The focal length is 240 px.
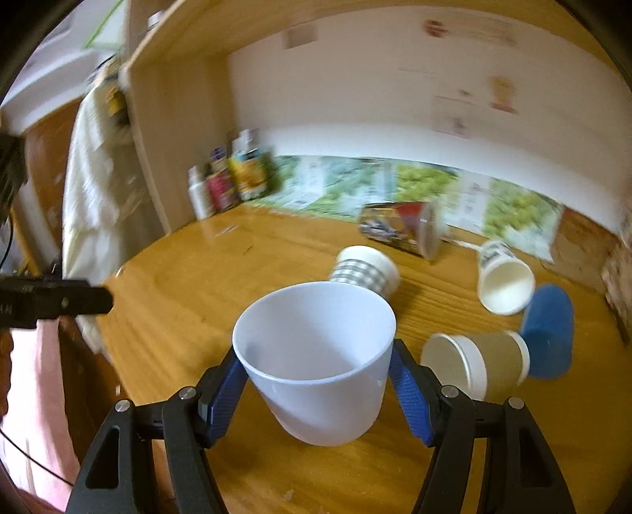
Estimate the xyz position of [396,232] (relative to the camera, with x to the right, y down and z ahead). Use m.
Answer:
(0.103, -0.063, 0.313)

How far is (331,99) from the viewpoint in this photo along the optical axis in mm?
403

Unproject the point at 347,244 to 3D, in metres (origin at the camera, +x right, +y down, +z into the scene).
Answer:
(0.042, -0.054, 0.376)

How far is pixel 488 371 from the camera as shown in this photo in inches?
5.05

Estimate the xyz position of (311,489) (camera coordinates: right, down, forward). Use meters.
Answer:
(-0.007, 0.155, 0.131)

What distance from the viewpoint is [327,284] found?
12.4cm

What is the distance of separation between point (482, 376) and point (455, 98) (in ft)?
1.371

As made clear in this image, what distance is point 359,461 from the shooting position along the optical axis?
146mm

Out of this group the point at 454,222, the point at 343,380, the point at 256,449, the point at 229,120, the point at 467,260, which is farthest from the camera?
the point at 229,120

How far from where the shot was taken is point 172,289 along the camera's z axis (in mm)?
337

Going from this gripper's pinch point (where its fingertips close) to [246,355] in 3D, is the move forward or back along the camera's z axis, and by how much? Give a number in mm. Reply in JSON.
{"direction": "back", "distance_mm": 30}

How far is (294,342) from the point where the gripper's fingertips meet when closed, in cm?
1.5

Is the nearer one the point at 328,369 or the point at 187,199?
the point at 328,369

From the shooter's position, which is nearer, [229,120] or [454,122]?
[454,122]

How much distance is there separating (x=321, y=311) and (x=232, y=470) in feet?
0.509

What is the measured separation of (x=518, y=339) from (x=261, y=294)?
0.942 feet

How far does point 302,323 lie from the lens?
128 mm

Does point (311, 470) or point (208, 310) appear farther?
point (208, 310)

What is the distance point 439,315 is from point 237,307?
24.0cm

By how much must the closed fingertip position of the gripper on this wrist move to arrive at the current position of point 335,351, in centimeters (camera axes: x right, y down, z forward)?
(0.8, 0.4, 0.5)

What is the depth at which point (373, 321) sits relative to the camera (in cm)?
11.5

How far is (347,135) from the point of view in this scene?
0.438m

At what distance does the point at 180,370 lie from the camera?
221 mm

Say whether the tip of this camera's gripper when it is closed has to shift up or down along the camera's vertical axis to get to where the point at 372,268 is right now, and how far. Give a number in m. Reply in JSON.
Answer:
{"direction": "up", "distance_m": 0.047}

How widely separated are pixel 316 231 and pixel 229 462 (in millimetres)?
364

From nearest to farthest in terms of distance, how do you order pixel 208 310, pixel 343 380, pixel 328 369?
pixel 343 380
pixel 328 369
pixel 208 310

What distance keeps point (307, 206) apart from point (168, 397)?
1.453 ft
